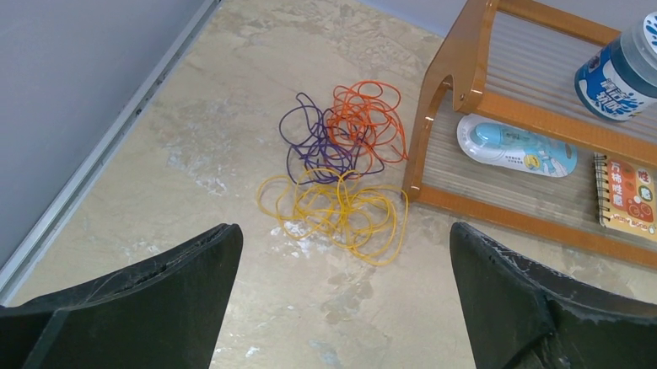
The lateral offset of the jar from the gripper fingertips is 0.224 meters to the right.
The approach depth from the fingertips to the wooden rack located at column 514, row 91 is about 0.185 meters.
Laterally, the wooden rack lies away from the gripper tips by 0.142 meters to the right.
